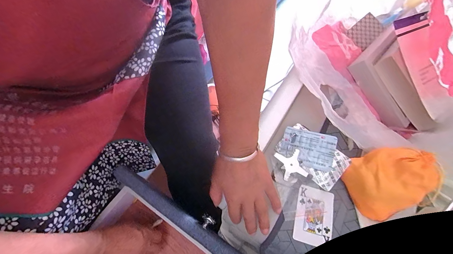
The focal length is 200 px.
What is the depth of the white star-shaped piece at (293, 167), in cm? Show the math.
Edges: (276, 152), (287, 181)
Physical size ≈ 5.3 cm
Apparent size = √((287 - 276)² + (181 - 152)²) = 31 px
Distance = focal length · physical size / apparent size = 200 · 5.3 / 31 = 34.2 cm
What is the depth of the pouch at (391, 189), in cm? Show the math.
Edges: (350, 197), (434, 156)
Physical size ≈ 14.5 cm
Apparent size = √((434 - 350)² + (197 - 156)²) = 93 px
Distance = focal length · physical size / apparent size = 200 · 14.5 / 93 = 31.2 cm
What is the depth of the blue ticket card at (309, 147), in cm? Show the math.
Edges: (278, 143), (334, 156)
Physical size ≈ 9.7 cm
Apparent size = √((334 - 278)² + (156 - 143)²) = 57 px
Distance = focal length · physical size / apparent size = 200 · 9.7 / 57 = 34.0 cm
